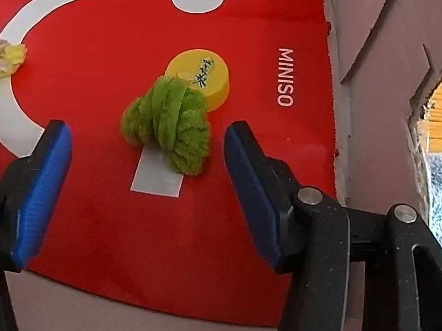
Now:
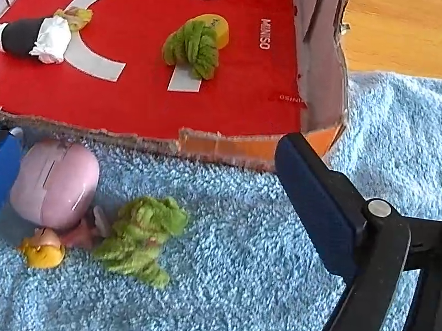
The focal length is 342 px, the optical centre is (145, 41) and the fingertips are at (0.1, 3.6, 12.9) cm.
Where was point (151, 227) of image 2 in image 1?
out of view
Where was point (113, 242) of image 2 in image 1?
out of view
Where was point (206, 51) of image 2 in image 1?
[189, 138]
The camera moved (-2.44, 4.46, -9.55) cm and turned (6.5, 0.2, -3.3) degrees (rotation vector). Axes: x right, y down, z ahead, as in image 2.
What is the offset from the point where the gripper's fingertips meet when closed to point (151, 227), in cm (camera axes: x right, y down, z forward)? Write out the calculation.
In image 1: out of view, so can't triangulate
Depth by eye ≈ 14.0 cm
Right of the camera ≈ 0.3 cm
Down from the camera ≈ 8.5 cm
Offset = (right, down, depth) - fingertips = (0.3, 8.5, 14.0) - (0.1, 3.6, 12.9) = (0.2, 4.9, 1.1) cm
Would the fingertips close on that exact spot? no
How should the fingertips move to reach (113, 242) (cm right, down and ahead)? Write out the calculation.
In image 1: out of view, so can't triangulate
Depth by eye ≈ 13.4 cm
Right of the camera ≈ -1.4 cm
Down from the camera ≈ 9.1 cm
Offset = (right, down, depth) - fingertips = (-1.4, 9.1, 13.4) - (0.1, 3.6, 12.9) = (-1.5, 5.5, 0.5) cm
Would the fingertips close on that exact spot? no
